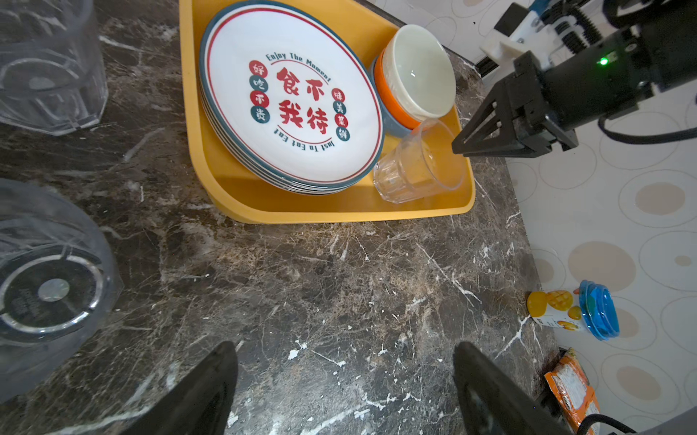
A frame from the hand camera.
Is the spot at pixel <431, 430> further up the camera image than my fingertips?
No.

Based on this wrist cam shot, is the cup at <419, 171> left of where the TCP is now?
No.

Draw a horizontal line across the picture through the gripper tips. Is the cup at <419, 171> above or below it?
In the picture, the cup at <419, 171> is above the gripper tips.

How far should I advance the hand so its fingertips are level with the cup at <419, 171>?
Roughly 20.2 cm ahead of the tips.

